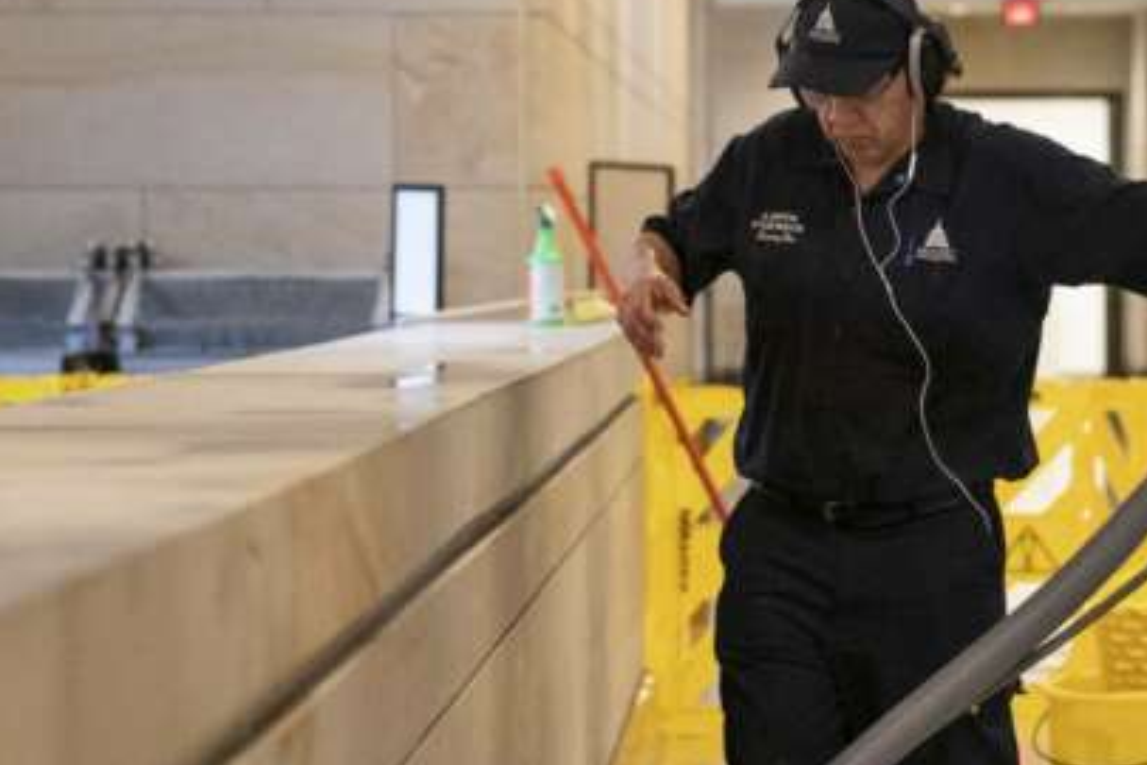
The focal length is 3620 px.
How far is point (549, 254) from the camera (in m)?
8.664
